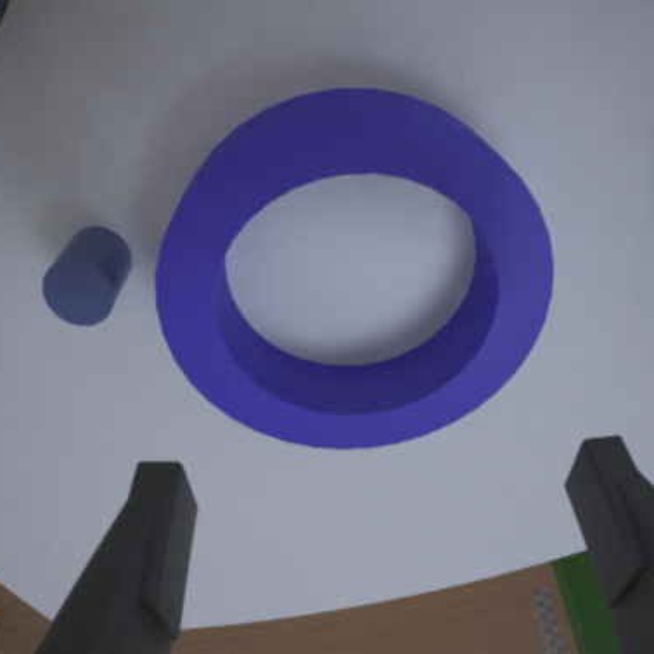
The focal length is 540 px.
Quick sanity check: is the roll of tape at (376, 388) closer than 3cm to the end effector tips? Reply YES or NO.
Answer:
NO
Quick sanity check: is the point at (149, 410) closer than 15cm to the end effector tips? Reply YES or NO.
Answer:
YES
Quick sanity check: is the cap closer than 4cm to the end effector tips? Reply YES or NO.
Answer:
NO
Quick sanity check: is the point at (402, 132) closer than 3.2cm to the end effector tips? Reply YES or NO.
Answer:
NO
